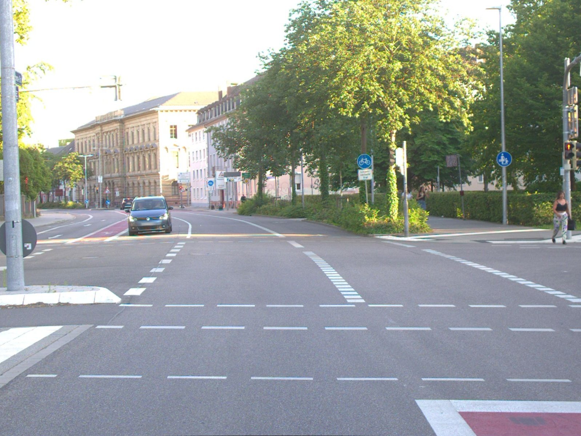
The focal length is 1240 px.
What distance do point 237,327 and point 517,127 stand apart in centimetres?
4228

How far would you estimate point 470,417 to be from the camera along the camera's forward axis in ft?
28.5

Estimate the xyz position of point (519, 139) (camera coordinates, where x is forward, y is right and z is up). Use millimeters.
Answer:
(51426, 9448, 3221)

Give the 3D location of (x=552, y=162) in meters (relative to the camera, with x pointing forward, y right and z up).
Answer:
(50.22, 10.53, 2.21)

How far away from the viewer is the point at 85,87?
4348cm

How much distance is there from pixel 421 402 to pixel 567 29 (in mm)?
41833

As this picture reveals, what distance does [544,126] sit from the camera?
5248 centimetres

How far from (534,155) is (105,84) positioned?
23.4 metres

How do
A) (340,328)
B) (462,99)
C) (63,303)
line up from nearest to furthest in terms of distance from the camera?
(340,328), (63,303), (462,99)

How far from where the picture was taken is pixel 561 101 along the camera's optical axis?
4792 cm

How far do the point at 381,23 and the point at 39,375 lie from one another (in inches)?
1342

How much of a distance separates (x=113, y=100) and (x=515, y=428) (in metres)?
36.7

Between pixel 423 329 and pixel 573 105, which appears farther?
pixel 573 105

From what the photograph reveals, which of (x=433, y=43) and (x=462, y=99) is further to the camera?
(x=462, y=99)

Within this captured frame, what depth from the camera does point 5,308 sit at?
17.3m

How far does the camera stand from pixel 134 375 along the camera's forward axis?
10.5 metres

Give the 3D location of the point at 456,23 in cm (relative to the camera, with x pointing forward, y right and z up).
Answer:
(4641, 617, 717)

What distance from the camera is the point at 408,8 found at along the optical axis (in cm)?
4618

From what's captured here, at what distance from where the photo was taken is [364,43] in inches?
1750

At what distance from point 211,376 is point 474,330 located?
4.61m

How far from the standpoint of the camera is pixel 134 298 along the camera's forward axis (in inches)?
729

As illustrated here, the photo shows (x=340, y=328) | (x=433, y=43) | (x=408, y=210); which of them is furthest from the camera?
(x=408, y=210)

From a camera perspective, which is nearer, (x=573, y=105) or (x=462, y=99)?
(x=573, y=105)
